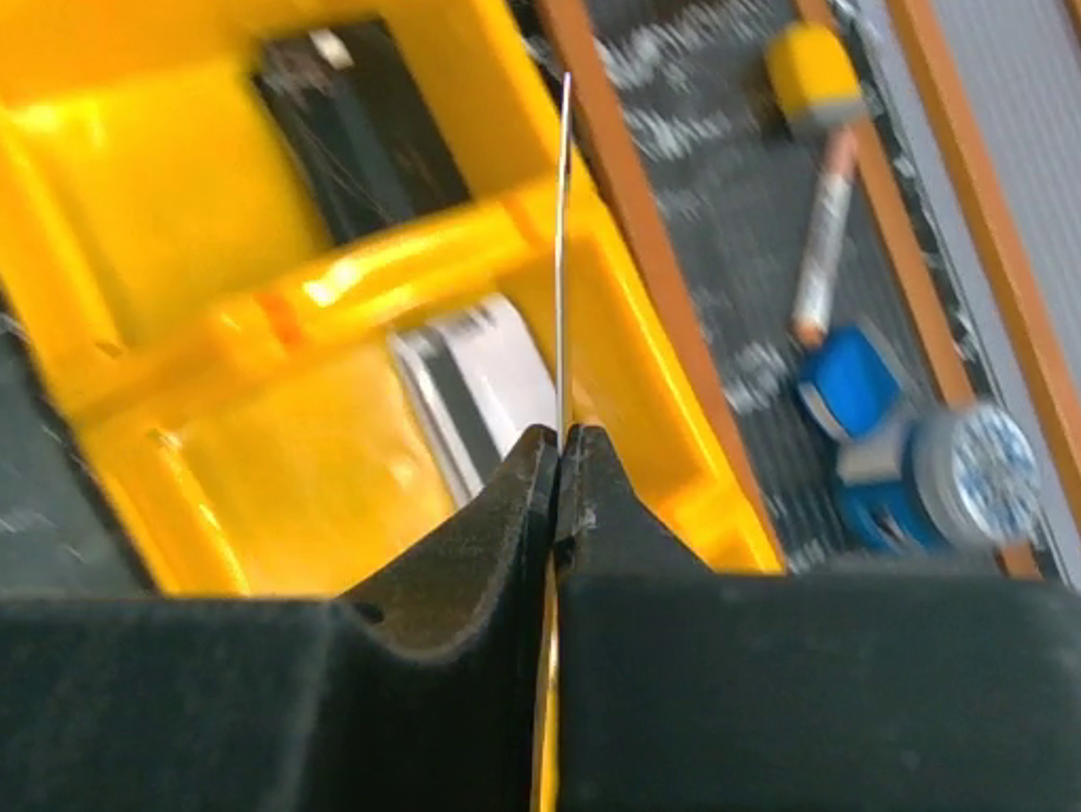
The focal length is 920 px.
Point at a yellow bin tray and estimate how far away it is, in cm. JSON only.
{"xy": [210, 325], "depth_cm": 25.1}
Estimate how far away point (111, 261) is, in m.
0.309
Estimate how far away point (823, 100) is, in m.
0.466
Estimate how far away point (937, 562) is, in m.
0.477
